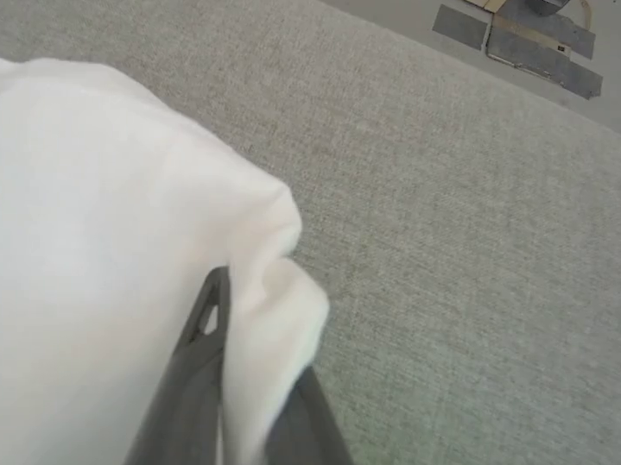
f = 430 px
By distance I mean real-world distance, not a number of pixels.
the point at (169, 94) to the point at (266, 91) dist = 3 centimeters.
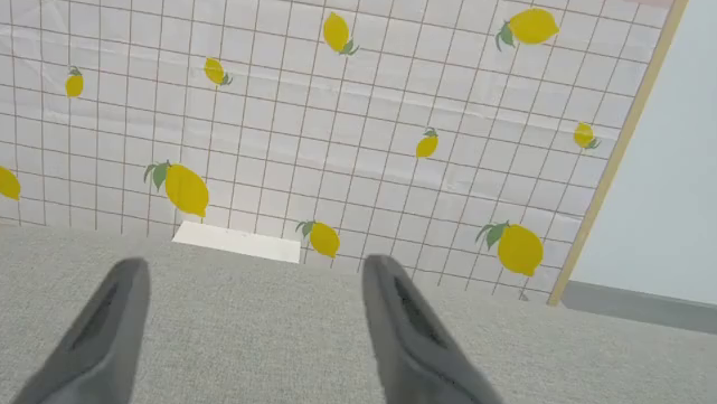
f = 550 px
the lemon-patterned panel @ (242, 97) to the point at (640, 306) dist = 95 centimeters.
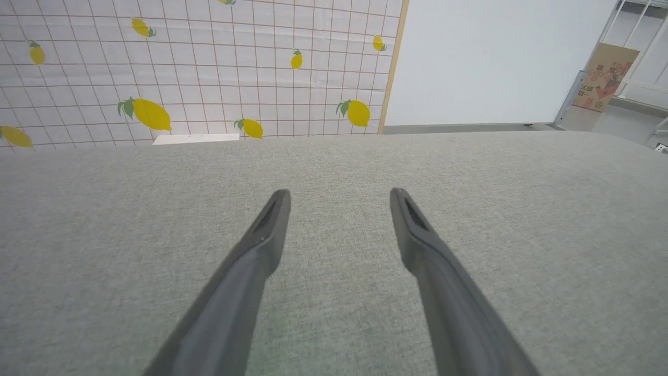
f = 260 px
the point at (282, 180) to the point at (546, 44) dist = 141 centimeters.
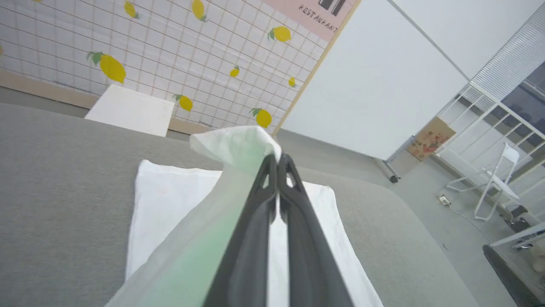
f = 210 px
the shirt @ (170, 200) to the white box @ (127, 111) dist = 55 centimeters.
